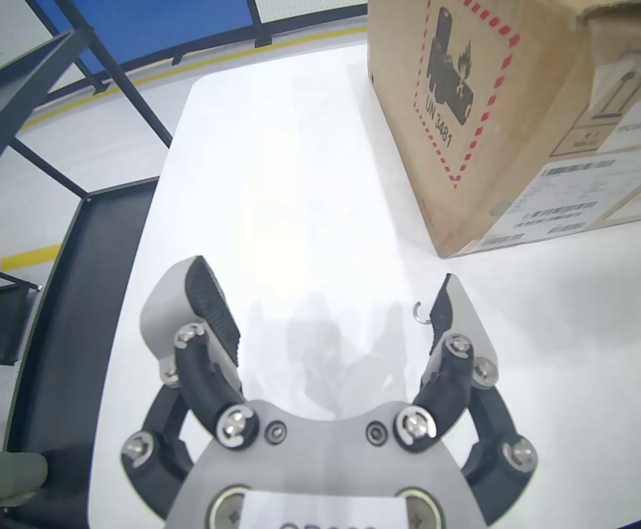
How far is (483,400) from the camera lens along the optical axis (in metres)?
0.076

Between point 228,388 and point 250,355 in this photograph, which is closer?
point 228,388

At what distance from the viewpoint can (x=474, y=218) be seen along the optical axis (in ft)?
0.481

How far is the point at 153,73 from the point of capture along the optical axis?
5.730 ft

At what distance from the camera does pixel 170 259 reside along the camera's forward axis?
0.773ft

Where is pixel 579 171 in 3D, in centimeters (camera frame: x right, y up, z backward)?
(13.5, 5.0, -11.7)

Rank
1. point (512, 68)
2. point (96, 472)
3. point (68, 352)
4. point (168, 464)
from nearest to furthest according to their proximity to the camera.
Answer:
1. point (168, 464)
2. point (512, 68)
3. point (96, 472)
4. point (68, 352)

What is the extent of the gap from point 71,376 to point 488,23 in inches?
29.88

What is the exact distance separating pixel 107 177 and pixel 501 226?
186.0cm

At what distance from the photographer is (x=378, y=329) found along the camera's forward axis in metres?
0.182

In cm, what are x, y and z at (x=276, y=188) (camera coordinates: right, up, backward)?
(-5.5, 8.3, -26.0)

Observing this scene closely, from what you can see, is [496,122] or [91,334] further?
[91,334]

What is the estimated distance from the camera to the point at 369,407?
163 millimetres

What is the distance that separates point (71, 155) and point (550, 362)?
2.406 metres

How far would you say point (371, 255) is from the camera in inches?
8.23

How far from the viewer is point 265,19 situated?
1617 millimetres

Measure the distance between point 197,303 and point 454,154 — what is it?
0.537 feet

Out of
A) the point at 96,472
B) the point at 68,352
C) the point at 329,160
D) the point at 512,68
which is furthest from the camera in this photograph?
the point at 68,352

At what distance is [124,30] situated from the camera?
152.1cm

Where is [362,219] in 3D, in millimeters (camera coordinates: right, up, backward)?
(34, 43, -227)

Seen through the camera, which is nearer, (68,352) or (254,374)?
(254,374)

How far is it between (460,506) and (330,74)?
444mm

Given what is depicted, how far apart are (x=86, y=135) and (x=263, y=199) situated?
2215 mm
